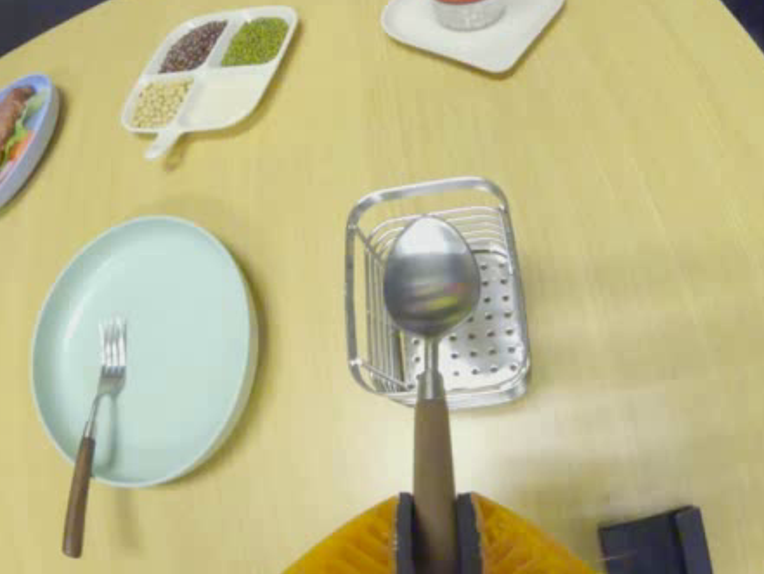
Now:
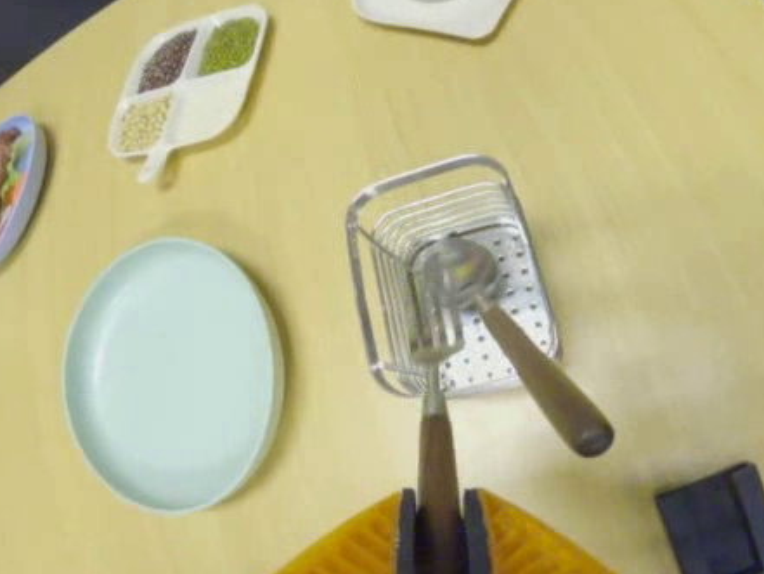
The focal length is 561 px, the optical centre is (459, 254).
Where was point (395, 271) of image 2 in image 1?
[384, 278]
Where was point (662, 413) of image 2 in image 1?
[616, 449]
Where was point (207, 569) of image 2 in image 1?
[144, 545]
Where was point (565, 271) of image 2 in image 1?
[544, 302]
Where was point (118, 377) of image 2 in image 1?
[89, 346]
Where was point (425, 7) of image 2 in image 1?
[450, 35]
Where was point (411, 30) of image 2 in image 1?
[433, 54]
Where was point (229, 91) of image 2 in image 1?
[249, 85]
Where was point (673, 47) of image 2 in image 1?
[681, 105]
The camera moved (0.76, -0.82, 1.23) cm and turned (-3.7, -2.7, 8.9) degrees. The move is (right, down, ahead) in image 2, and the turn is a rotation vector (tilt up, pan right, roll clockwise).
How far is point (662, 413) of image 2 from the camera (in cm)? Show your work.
Same point in image 1: (616, 449)
Lens distortion: too large to triangulate
Depth ~ 26.2 cm
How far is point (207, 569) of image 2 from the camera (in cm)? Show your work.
Same point in image 1: (144, 545)
Lens distortion: too large to triangulate
Depth ~ 28.7 cm
